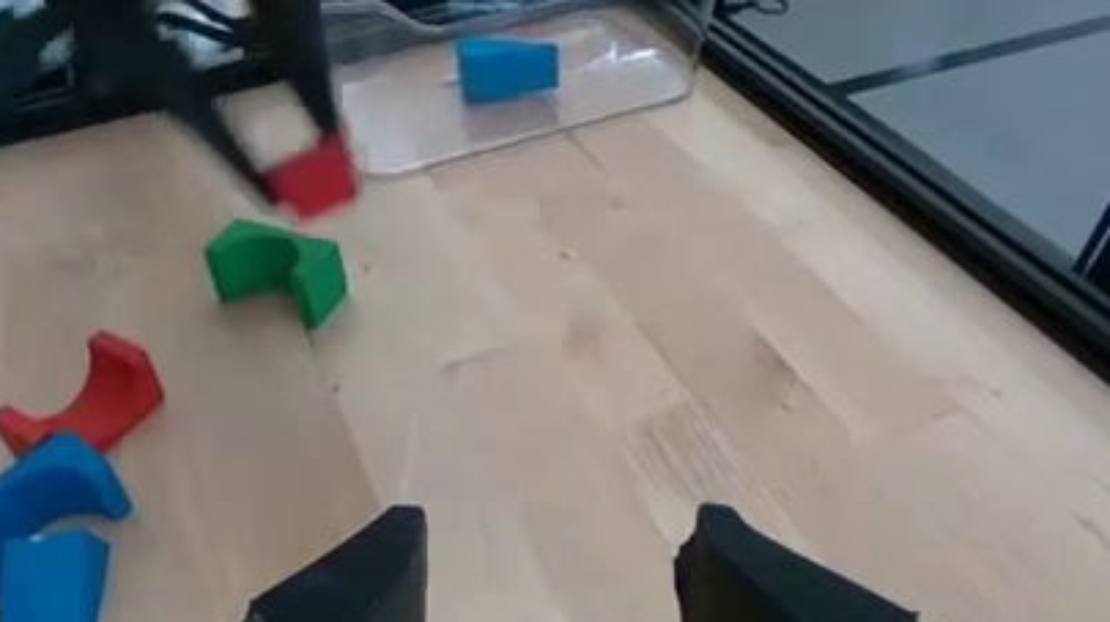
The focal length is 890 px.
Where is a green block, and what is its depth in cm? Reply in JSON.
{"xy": [264, 258], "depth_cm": 43.3}
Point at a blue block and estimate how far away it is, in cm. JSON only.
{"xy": [56, 486], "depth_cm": 33.2}
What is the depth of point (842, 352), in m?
0.390
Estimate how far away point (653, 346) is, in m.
0.399
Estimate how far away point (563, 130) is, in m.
0.537
